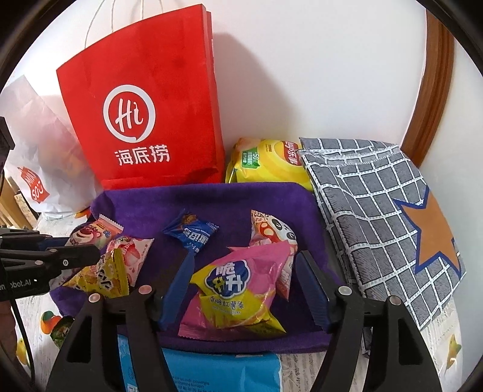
I'm trying to figure out how much farther back the small blue Oreo packet at x=193, y=235 is than the pink-and-yellow sweet potato chip bag at x=238, y=289. Any idea, in millimeters? Don't use digits.
Ninety millimetres.

I need to know which is nearer the camera, the strawberry gummy packet at x=132, y=253 or the yellow packet at x=102, y=277.
The yellow packet.

As seen in the photo, which lies farther from the camera: the panda-print packet at x=272, y=229 or the purple towel at x=210, y=198?
The purple towel.

am i right that point x=190, y=313 is further from camera than point x=354, y=82
(yes/no)
No.

